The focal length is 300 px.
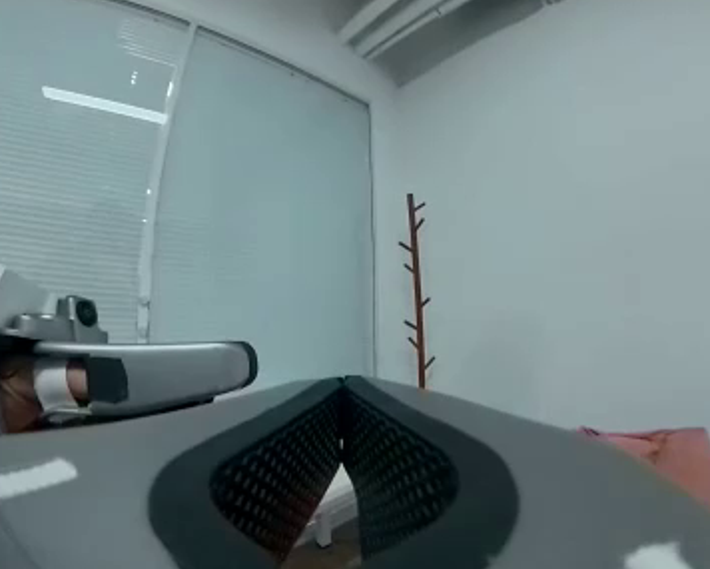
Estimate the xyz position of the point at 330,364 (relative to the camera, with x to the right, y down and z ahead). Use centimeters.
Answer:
(-12.4, 40.6, 153.3)

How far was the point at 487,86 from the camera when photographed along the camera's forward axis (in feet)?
4.725

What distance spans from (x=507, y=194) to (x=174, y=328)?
5.362ft

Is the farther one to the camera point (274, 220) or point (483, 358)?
point (483, 358)

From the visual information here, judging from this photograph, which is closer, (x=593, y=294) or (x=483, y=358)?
(x=593, y=294)

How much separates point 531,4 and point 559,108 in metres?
0.742

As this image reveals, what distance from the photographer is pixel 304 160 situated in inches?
56.44

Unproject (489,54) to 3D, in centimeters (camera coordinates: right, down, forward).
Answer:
(82.8, -134.0, 140.2)

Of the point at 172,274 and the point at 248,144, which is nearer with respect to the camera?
the point at 172,274

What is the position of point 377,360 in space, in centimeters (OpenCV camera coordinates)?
(12.9, 43.2, 172.3)

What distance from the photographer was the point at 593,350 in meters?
1.132

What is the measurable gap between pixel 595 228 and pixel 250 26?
6.432 ft

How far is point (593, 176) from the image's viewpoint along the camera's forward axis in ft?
3.604

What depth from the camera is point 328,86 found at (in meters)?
1.532

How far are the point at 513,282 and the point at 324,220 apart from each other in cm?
100.5

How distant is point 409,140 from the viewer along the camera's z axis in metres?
1.885

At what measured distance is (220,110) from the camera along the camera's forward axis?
3.713ft

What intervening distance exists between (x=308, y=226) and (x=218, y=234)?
17.76 inches

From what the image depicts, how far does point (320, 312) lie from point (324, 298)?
7.2 centimetres

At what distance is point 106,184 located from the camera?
0.862m

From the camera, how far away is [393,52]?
1.937 m
